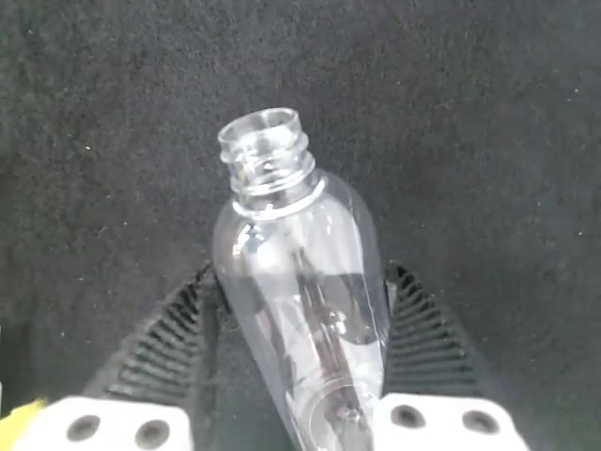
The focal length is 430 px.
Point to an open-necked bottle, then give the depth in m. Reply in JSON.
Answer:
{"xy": [296, 272], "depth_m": 0.114}

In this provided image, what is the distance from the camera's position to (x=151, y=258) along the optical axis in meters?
0.163

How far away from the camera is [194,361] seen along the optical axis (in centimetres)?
9.4

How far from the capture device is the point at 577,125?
0.529 ft

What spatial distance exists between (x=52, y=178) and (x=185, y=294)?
85 millimetres

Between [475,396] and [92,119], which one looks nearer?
[475,396]

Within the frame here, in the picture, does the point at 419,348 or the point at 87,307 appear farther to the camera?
the point at 87,307

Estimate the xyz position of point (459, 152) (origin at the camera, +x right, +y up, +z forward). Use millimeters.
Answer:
(62, 26, 162)

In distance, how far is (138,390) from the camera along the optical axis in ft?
0.282

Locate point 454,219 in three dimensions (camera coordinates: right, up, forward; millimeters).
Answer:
(61, 0, 165)

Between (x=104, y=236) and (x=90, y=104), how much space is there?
4.9 centimetres

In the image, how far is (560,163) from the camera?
0.163 metres

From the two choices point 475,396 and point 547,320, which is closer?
point 475,396

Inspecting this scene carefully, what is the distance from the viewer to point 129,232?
0.532 feet

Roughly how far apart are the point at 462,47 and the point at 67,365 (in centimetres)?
19.3

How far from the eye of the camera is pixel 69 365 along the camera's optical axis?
169mm

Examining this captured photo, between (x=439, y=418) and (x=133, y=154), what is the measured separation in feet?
0.437

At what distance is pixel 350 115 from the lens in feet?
0.519
